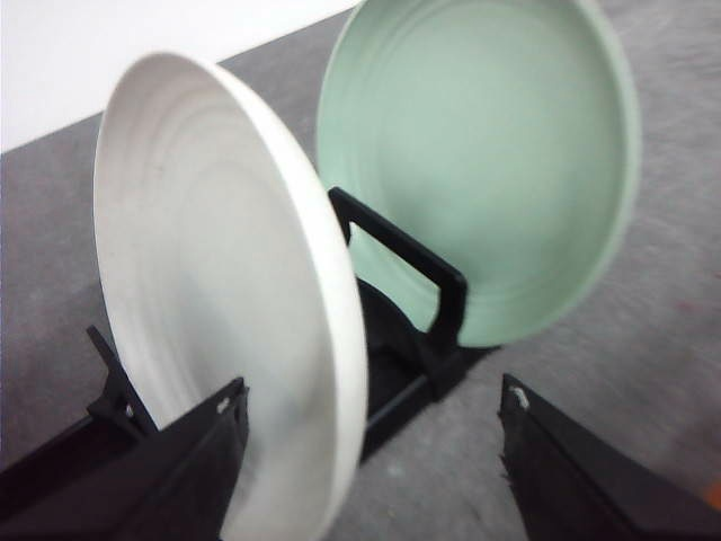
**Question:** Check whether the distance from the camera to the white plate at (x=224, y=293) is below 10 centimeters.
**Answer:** nope

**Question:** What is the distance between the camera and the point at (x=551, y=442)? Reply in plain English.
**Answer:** I'd estimate 9.5 centimeters.

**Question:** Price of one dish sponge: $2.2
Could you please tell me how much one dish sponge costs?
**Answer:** $2.2

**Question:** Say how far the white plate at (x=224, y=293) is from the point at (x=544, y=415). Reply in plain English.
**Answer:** Around 17.2 centimeters, point to point.

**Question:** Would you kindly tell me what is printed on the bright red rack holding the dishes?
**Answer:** The rack is actually black rather than bright red, and no print is visible on it.

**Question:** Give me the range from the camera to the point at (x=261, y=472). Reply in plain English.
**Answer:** 22.2 centimeters from the camera.

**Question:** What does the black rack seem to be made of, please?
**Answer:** Plastic, or possibly coated metal

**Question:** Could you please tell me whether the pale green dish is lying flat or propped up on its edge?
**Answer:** Propped up on its edge

